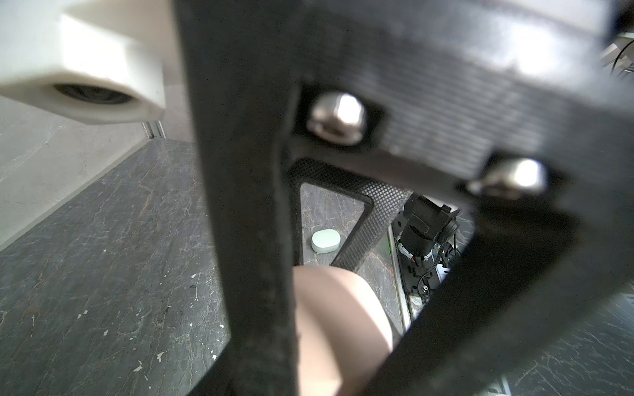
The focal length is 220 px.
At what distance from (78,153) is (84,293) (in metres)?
0.350

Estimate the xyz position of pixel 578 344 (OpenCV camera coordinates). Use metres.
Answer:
(0.439, 0.248, 0.373)

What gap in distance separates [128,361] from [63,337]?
104 mm

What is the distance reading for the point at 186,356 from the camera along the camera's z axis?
1.014 feet

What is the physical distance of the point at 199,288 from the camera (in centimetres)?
37.7

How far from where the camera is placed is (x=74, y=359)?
0.294 meters

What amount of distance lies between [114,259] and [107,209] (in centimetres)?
13.9

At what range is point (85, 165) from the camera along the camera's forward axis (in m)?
0.544

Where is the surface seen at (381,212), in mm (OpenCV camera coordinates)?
(32, 11, 109)

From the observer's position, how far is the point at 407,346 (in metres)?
0.044

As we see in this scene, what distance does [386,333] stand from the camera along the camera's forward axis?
62 millimetres

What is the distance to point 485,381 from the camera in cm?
3.8

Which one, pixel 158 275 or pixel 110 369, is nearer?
pixel 110 369

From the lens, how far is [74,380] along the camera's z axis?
0.280m

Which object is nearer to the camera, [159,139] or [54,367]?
[54,367]

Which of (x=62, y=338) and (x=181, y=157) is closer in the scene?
(x=62, y=338)

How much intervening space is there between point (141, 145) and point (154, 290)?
1.616ft

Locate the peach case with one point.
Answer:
[336, 318]
